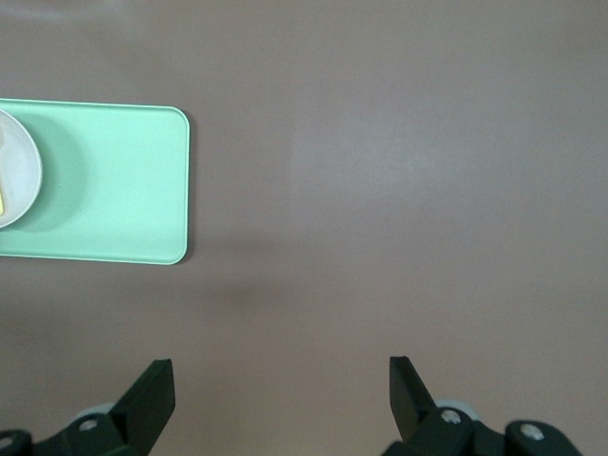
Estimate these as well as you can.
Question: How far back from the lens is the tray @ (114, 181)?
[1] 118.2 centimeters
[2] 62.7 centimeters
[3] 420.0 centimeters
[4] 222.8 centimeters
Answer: 2

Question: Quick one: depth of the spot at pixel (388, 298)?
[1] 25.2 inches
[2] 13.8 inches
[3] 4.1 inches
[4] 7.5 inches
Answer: 1

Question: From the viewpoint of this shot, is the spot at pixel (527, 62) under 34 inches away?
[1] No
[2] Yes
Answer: 2

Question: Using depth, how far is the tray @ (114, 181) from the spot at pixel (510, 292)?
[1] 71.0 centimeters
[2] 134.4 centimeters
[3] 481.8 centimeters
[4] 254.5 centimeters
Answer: 1

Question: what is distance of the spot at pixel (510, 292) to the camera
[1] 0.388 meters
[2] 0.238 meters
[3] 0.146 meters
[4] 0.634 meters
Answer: 4

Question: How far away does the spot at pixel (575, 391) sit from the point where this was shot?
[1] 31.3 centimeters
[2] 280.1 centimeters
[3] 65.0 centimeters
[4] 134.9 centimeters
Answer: 3

